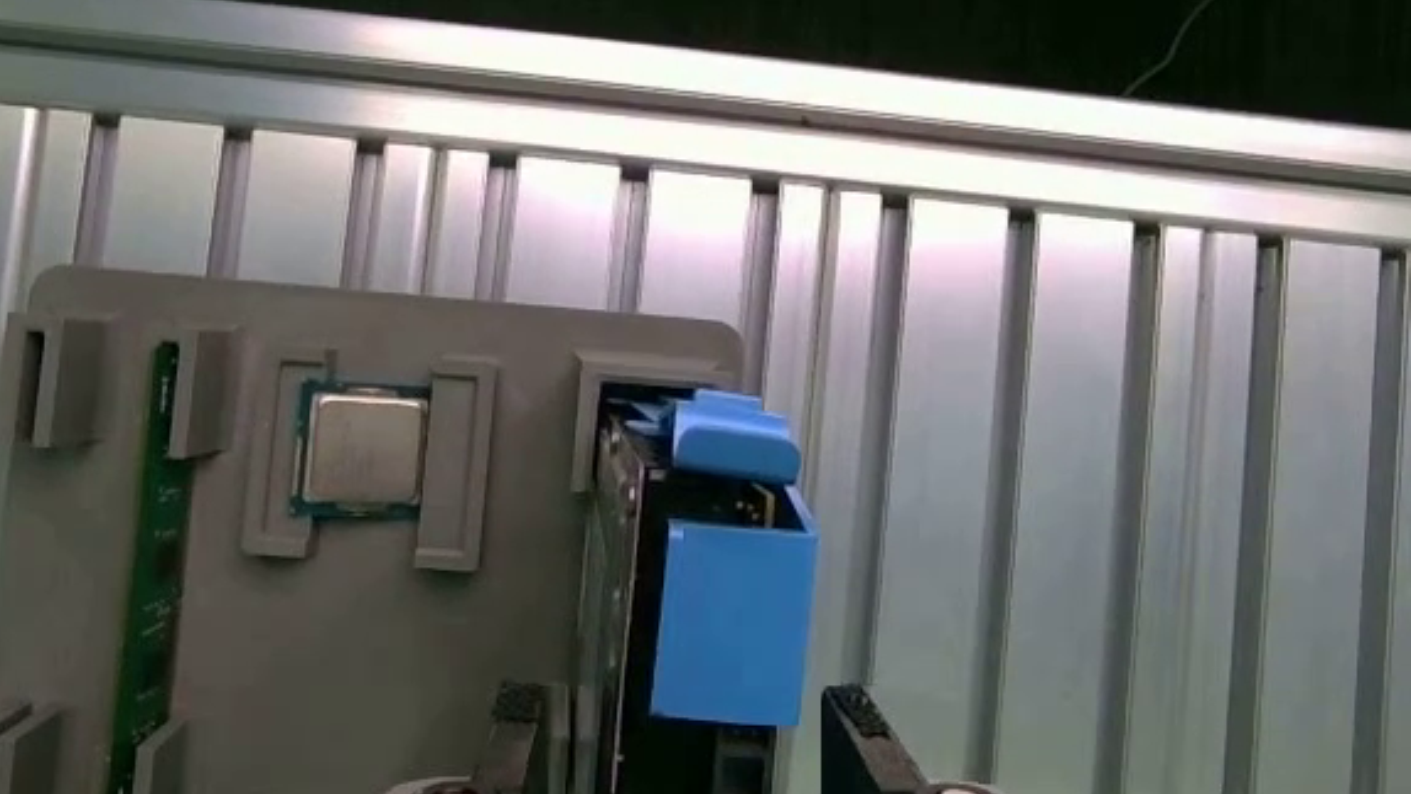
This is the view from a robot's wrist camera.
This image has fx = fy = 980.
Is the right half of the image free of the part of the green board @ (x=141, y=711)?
yes
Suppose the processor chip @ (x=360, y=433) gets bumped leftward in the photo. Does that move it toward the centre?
no
